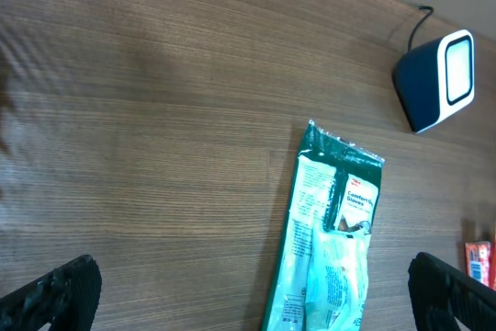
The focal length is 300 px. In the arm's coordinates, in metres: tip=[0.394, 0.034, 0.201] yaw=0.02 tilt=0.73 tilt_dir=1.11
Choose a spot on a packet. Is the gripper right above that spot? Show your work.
Packet: pixel (321, 279)
Going straight down, the gripper lands at: (168, 236)
Error right in the picture ≈ 0.155 m
Error up in the picture ≈ -0.045 m
Picture right, in the arm's axes = (cos(yaw), sin(yaw)) = (cos(0.02), sin(0.02)) = (1.000, 0.020)
Picture up, in the arm's axes = (-sin(yaw), cos(yaw)) = (-0.020, 1.000)
Move = error right · picture right + error up · picture up = 0.155 · (1.000, 0.020) + (-0.045) · (-0.020, 1.000) = (0.156, -0.042) m
Goal = tip + move = (0.394, 0.034) + (0.156, -0.042) = (0.550, -0.008) m
Length of the move = √(0.156² + (-0.042)²) = 0.162 m
Lined up (within 0.02 m)? 0.162 ≥ 0.02, so no
